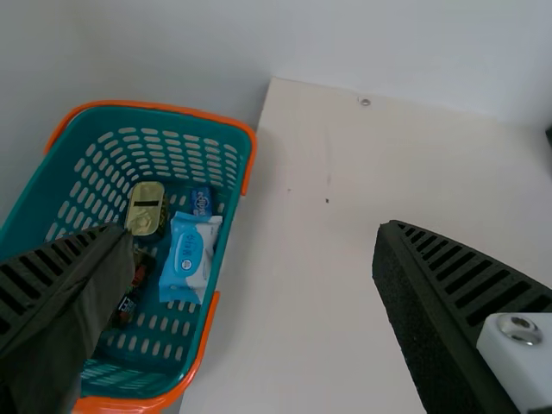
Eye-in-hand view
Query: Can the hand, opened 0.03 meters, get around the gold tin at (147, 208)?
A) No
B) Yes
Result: A
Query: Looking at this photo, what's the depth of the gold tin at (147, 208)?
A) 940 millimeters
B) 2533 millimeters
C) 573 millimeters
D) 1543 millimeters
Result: C
